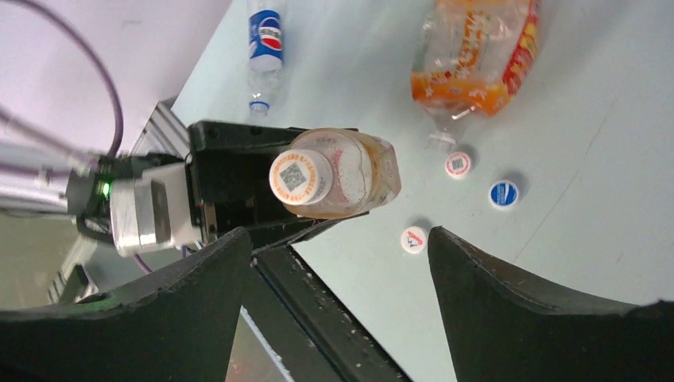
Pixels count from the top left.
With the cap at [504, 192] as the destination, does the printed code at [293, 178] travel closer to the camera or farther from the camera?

farther

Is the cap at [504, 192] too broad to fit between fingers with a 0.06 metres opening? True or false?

False.

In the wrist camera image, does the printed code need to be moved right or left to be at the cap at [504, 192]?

right

